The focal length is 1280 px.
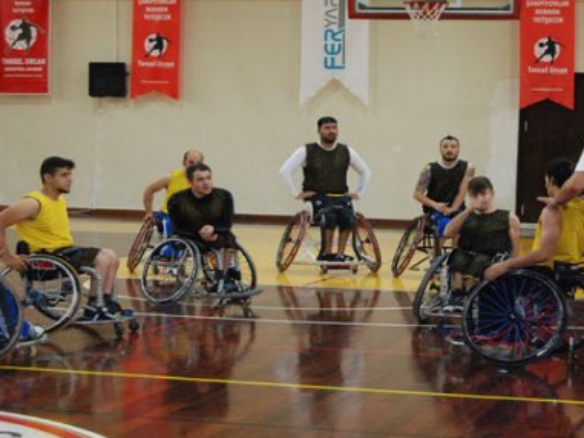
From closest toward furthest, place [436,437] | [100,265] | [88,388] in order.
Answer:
[436,437] < [88,388] < [100,265]

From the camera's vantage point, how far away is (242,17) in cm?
1638

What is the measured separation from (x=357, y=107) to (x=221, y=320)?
8.76m

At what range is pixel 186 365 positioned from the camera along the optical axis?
612cm

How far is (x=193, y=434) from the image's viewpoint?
464cm

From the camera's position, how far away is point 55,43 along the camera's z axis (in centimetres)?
1695

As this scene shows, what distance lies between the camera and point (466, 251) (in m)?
6.95

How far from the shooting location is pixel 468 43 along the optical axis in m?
15.7

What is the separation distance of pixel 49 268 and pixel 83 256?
237 mm

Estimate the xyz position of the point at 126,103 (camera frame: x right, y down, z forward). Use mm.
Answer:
(-2144, -1500, 16776)

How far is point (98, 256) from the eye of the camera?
6.93 meters

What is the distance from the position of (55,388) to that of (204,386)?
24.8 inches

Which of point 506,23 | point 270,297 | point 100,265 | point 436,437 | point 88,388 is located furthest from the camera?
point 506,23

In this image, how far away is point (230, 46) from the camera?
16.5 meters

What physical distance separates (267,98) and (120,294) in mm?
7840

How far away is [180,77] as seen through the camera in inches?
652

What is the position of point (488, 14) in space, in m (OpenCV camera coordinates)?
(1.87, -1.95, 12.21)

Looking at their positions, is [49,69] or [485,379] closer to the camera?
[485,379]

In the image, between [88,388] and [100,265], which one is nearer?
[88,388]

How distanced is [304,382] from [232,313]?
234 cm

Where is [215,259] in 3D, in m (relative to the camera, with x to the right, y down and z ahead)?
(-0.49, 0.26, 8.33)

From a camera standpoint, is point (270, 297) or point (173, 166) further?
point (173, 166)

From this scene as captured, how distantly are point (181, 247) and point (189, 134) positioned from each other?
8463 millimetres
